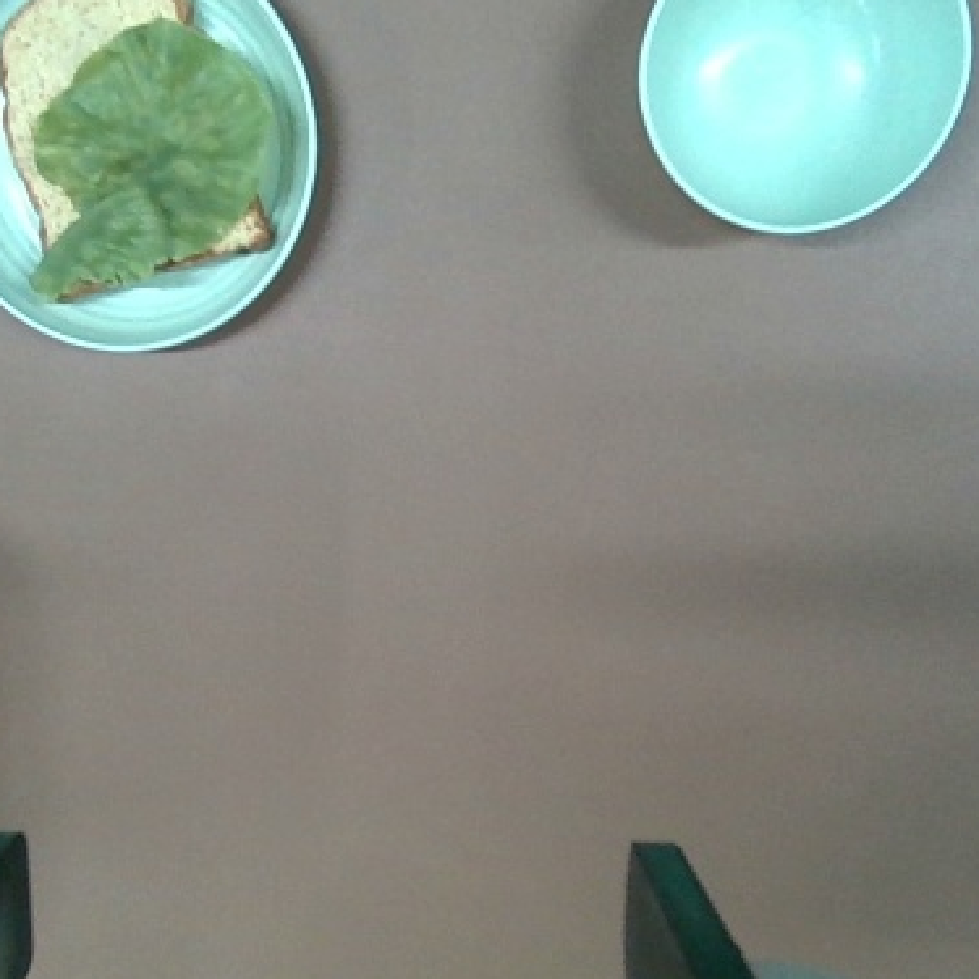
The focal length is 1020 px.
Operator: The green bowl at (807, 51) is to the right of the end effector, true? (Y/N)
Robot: Y.
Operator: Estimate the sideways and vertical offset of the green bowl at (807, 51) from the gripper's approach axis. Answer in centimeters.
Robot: Move 19.9 cm right and 24.7 cm up.
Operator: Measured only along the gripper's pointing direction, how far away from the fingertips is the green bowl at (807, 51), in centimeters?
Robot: 31.8 cm along the approach axis.
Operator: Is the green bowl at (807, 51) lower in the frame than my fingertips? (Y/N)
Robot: N.
